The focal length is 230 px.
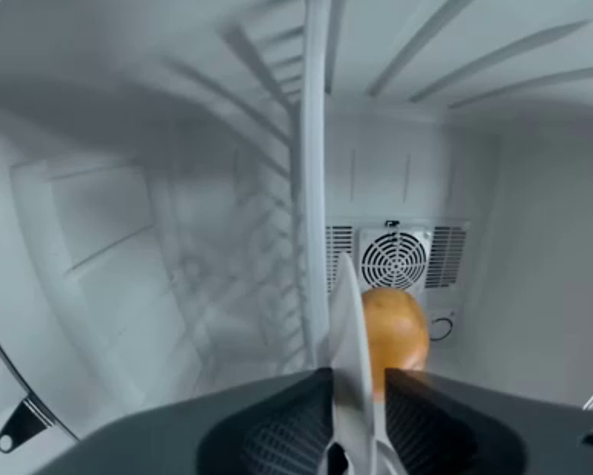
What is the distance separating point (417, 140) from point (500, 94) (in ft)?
0.34

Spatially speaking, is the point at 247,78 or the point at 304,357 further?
the point at 304,357

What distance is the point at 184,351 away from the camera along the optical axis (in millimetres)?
257

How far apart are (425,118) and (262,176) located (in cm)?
17.8

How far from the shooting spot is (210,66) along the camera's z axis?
0.13m

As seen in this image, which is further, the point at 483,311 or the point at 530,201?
the point at 483,311

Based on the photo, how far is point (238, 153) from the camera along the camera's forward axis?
0.779ft

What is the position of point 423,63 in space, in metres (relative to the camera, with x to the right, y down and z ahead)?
(0.065, -0.104, 0.103)

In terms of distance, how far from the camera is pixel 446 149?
0.21 m

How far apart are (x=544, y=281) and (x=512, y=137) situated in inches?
6.54

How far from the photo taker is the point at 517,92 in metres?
0.10

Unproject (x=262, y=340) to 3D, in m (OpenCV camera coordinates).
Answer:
(-0.052, 0.143, 0.314)

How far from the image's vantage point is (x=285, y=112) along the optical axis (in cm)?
21.9

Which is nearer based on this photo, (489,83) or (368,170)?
(489,83)

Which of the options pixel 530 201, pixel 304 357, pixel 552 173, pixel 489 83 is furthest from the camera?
pixel 304 357

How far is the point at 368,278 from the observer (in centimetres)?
26.2

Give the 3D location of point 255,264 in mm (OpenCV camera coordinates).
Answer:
(-49, 31, 276)

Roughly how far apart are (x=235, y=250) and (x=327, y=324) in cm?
19.3

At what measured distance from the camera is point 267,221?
25.8 cm

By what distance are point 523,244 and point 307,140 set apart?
259 mm

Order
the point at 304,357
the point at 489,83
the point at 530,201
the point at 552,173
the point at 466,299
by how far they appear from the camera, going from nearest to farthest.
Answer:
the point at 489,83
the point at 552,173
the point at 530,201
the point at 466,299
the point at 304,357

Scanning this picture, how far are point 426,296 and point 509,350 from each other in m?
0.13

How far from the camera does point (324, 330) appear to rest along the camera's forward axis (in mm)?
100
